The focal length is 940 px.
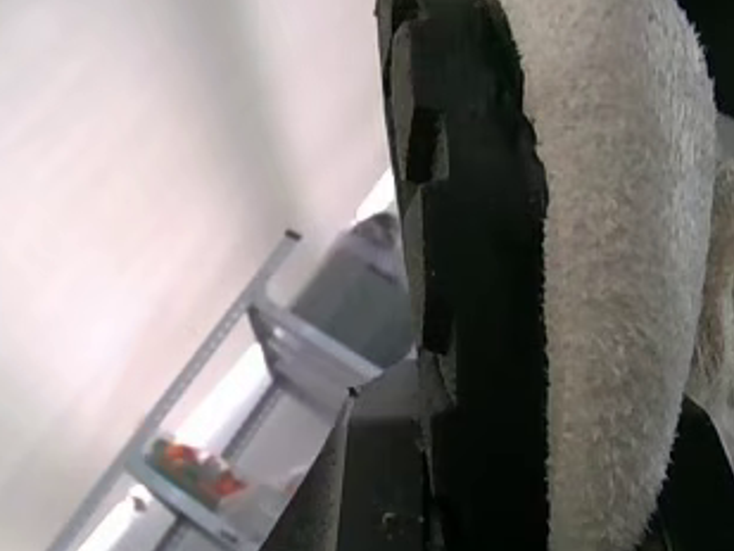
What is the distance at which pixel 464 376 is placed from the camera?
68mm

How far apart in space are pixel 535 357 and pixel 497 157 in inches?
0.66

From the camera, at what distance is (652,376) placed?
6.6cm

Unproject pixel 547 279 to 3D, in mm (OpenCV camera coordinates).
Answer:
(13, 0, 69)

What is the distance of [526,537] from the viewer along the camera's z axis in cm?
6.6

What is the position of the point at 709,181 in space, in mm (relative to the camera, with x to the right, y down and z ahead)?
(28, -8, 75)

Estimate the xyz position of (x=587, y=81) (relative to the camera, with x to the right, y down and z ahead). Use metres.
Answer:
(0.017, -0.015, 0.074)

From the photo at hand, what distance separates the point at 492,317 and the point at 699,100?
0.086 ft

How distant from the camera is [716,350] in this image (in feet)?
0.349

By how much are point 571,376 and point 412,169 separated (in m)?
0.023

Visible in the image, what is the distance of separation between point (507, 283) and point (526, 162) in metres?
0.011

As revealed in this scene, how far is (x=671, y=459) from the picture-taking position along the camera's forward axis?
73mm

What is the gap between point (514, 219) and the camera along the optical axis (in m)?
0.071

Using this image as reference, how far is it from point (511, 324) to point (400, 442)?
1.4 centimetres

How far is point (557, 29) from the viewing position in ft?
0.262

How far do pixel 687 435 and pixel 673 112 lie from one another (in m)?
0.026

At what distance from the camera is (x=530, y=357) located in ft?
0.223

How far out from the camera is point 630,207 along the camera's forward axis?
0.067 metres
